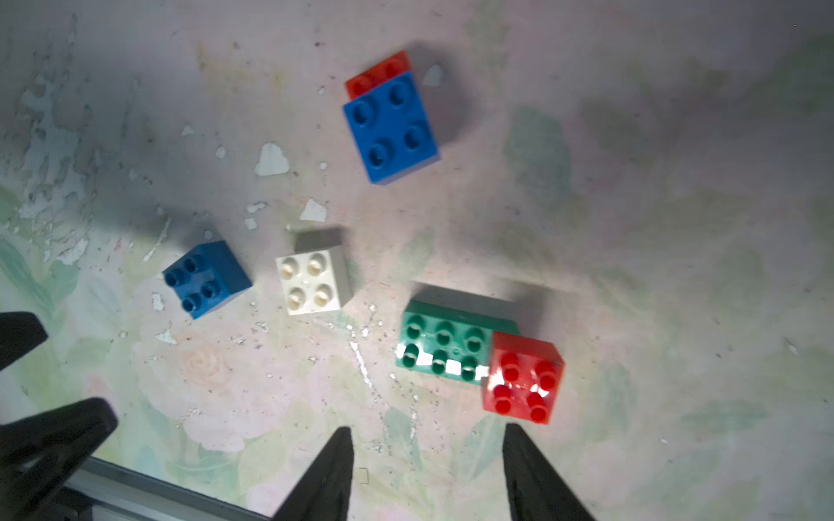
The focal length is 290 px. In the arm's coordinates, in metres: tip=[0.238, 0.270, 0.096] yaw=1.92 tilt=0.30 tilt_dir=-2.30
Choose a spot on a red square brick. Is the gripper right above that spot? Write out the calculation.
Red square brick: at (524, 378)
Spot straight below the gripper: (439, 346)
Offset right in the image ≈ 0.041 m
Offset up in the image ≈ -0.004 m
Image right, in the arm's axes = (cos(yaw), sin(yaw)) = (cos(1.92), sin(1.92)) = (-0.342, 0.940)
Image up, in the arm's axes = (-sin(yaw), cos(yaw)) = (-0.940, -0.342)
Move = offset right × image right + offset up × image up = 0.041 × (-0.342, 0.940) + (-0.004) × (-0.940, -0.342) = (-0.010, 0.040) m
New position = tip + move = (0.238, 0.270) + (-0.010, 0.040) = (0.228, 0.310) m
Length of the move = √((-0.010)² + 0.040²) = 0.041 m
Lined up (within 0.02 m)? 0.041 ≥ 0.02, so no
